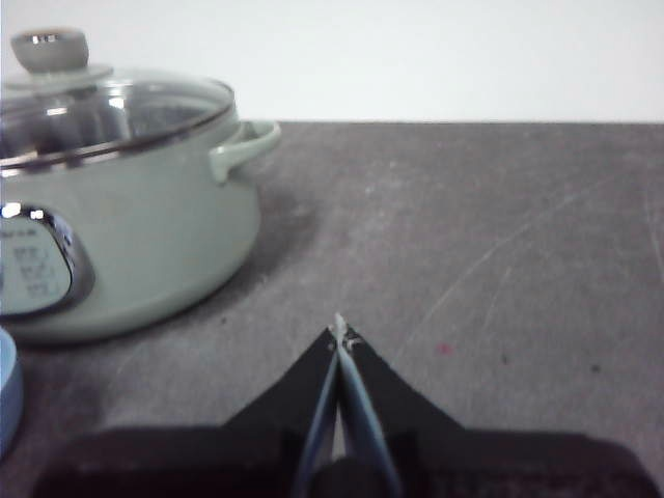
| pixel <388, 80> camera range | 74 cm. |
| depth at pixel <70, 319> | 29 cm. |
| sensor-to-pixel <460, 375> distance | 29 cm. |
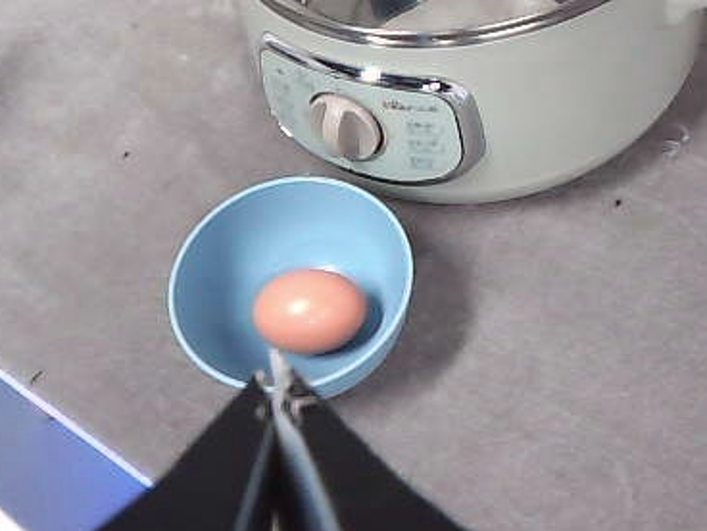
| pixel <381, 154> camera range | 43 cm. |
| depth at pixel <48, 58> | 61 cm. |
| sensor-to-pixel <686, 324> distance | 43 cm. |
